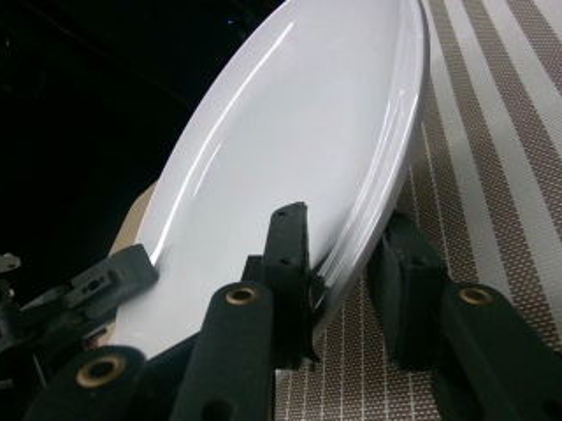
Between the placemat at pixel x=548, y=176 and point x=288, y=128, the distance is 11.7 cm.
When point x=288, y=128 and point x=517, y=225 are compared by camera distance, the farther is point x=288, y=128.
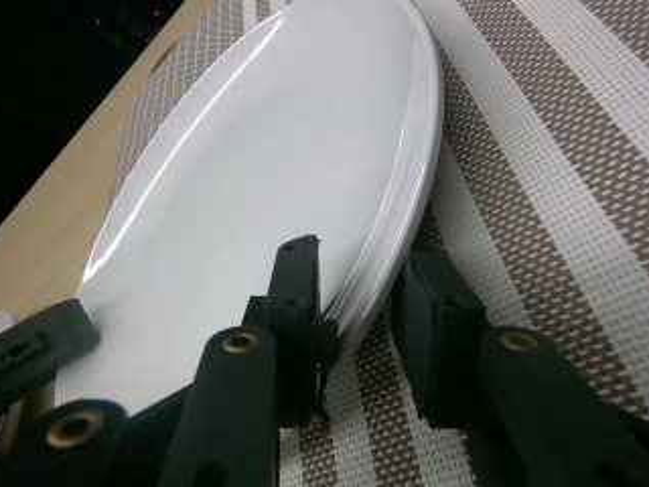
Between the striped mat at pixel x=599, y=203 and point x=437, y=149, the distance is 3.9 cm.
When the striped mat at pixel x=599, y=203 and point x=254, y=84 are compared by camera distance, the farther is point x=254, y=84.
